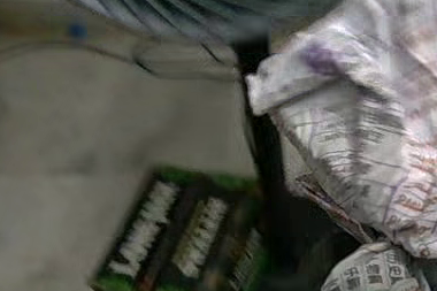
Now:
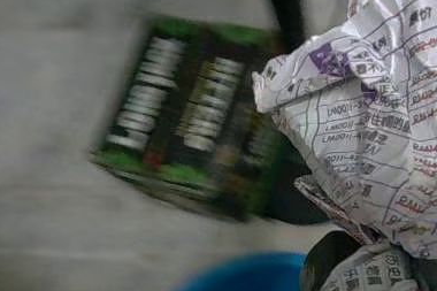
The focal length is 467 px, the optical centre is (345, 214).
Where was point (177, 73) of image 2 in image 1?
[171, 212]
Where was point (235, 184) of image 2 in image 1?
out of view
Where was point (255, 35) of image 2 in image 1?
[242, 181]
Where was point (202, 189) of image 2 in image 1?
out of view
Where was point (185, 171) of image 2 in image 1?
out of view
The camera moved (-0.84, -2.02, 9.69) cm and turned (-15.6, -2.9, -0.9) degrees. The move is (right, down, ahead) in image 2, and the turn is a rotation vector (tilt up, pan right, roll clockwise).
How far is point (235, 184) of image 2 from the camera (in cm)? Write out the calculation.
In image 1: out of view, so can't triangulate
Depth by eye ≈ 57.7 cm
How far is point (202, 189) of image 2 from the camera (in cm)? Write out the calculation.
In image 1: out of view, so can't triangulate
Depth by eye ≈ 54.7 cm
